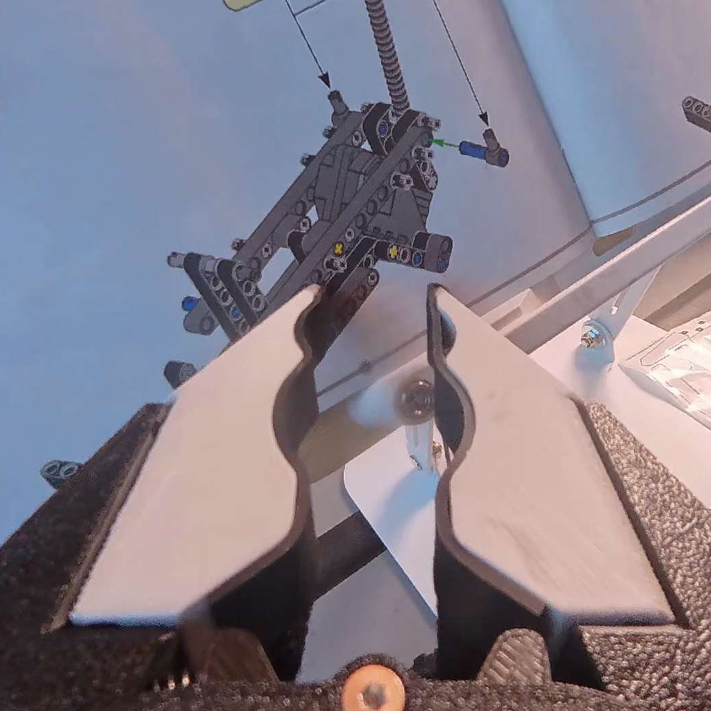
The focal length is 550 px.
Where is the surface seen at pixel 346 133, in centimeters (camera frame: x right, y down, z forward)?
(-0.1, -5.8, 14.4)

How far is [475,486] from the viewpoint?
0.259 feet

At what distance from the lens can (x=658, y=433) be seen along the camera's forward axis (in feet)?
0.978

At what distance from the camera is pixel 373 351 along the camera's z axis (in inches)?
6.14

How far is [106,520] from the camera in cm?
7.7

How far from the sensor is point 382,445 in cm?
35.4

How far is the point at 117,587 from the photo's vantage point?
0.223 ft

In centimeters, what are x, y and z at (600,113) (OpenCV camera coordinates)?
(7.5, -7.3, 16.0)

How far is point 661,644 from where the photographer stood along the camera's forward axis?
5.9 centimetres

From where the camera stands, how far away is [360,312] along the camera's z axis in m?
0.153

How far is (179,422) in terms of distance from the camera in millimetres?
93

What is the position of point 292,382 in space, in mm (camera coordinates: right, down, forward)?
(-11, 5, 102)
